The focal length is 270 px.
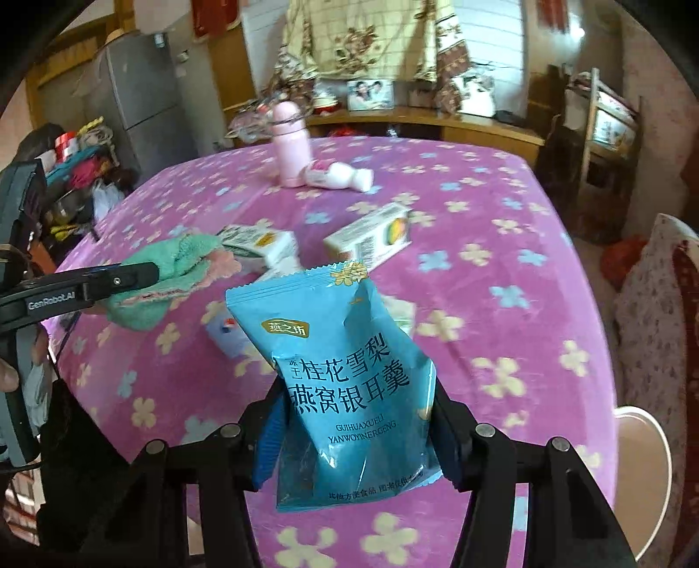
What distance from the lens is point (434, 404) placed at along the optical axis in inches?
3.59

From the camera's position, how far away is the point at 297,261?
290 millimetres

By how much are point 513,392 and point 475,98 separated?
164.4cm

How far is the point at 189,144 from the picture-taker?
1441mm

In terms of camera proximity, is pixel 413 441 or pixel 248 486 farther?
pixel 413 441

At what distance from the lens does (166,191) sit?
64.4cm

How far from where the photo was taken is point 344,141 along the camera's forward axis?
0.653 metres

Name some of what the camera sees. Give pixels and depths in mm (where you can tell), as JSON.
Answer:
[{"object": "grey fridge", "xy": [139, 95]}, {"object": "wooden shelf", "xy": [437, 119], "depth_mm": 1043}, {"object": "blue-white box", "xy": [228, 337], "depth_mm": 233}, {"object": "blue snack packet", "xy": [345, 370], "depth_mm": 109}]

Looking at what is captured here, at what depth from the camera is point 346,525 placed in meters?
0.142

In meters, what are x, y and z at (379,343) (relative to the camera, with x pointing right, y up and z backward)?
(0.011, -0.014, -0.111)

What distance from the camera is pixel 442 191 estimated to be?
41.0 cm

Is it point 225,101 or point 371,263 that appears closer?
point 371,263

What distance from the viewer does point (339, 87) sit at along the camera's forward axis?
3.913ft

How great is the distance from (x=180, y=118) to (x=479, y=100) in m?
1.991

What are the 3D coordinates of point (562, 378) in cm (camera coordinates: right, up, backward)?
(19.4, -6.3, -18.6)

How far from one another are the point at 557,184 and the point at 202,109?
2.565 m

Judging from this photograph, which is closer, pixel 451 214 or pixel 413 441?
pixel 413 441

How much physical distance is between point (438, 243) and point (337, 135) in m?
1.336
